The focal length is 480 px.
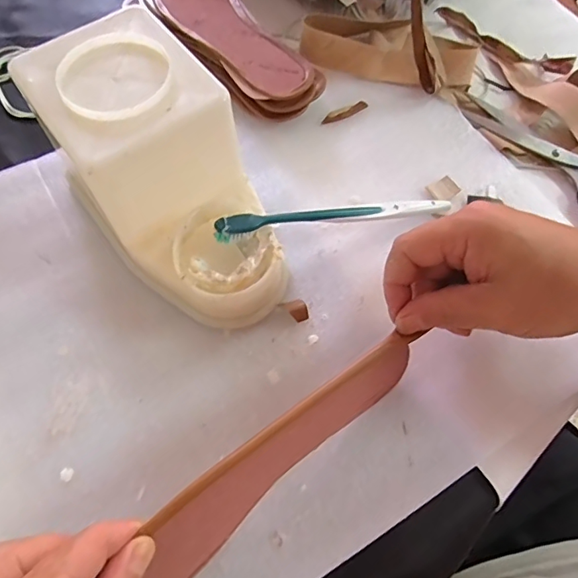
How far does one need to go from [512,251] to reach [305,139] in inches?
8.67

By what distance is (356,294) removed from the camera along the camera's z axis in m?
0.346

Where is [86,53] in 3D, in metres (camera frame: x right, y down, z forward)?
(-0.123, -0.144, 0.291)

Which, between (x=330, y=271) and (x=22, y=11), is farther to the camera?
(x=22, y=11)

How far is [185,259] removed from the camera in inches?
12.94

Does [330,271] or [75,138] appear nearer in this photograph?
[75,138]

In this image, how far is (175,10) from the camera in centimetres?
45.0

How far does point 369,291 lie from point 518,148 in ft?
0.663

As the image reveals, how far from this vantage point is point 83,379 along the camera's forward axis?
320 millimetres

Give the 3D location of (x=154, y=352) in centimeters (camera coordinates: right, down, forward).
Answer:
(-9.2, 4.3, 32.9)

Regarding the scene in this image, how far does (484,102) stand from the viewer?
17.17 inches

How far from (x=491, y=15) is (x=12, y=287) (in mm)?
556

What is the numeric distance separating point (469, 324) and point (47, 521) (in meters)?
0.271

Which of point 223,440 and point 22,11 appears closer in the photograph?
point 223,440

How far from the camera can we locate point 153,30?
304 mm

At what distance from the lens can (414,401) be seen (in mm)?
314

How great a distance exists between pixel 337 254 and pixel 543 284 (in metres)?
0.150

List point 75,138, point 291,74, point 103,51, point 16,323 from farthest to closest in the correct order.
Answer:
point 291,74 → point 16,323 → point 103,51 → point 75,138

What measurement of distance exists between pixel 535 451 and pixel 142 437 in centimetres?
25.3

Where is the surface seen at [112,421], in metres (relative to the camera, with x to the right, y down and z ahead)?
(-0.113, 0.085, 0.310)

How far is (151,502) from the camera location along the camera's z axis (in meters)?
0.286

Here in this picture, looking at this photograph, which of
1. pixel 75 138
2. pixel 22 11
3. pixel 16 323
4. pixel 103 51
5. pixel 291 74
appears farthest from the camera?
pixel 22 11

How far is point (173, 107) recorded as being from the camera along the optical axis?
27.5 centimetres
